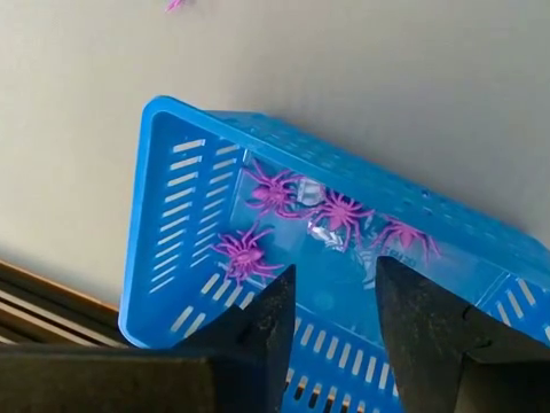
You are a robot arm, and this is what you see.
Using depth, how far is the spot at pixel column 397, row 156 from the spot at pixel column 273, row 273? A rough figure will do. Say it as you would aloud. Nine centimetres
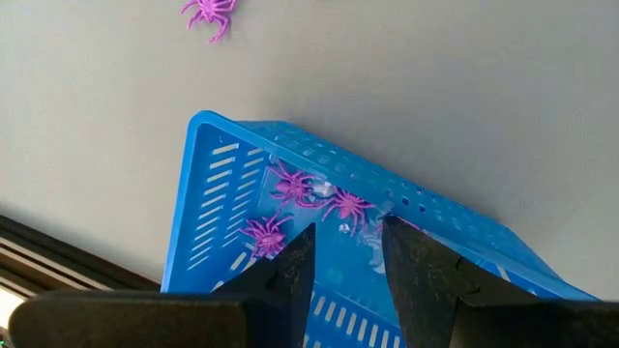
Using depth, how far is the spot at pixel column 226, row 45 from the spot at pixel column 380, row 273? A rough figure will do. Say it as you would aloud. Fifteen centimetres
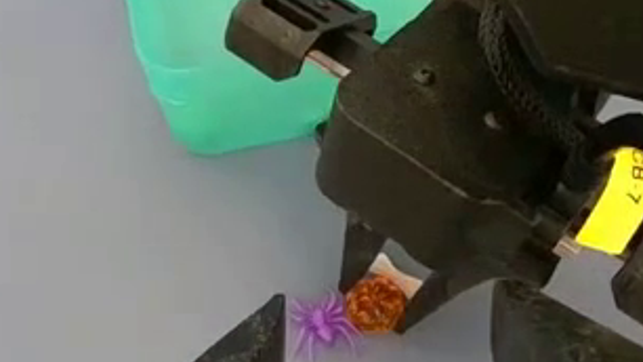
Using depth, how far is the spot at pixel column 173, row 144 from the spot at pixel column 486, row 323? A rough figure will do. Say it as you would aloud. Seventeen centimetres
